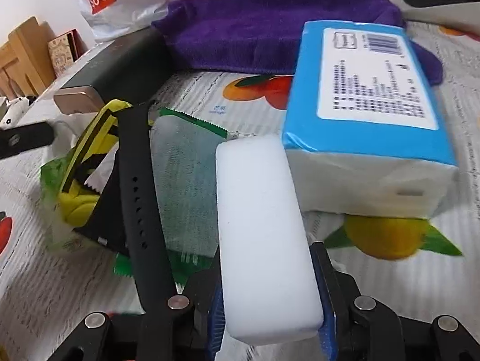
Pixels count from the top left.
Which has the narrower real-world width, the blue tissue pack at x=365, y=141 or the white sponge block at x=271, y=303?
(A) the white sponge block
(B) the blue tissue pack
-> (A)
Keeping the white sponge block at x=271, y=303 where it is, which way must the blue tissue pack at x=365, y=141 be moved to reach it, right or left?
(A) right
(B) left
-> (B)
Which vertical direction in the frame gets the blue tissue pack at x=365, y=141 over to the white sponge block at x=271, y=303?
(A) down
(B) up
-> (A)
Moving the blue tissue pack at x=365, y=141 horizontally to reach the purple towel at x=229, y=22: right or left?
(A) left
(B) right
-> (A)
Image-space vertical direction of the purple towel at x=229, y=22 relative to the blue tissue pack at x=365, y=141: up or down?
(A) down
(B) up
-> (B)
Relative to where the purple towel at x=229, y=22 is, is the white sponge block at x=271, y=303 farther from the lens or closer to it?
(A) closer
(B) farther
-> (A)
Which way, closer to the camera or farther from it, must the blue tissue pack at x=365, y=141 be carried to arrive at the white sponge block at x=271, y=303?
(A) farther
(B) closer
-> (B)
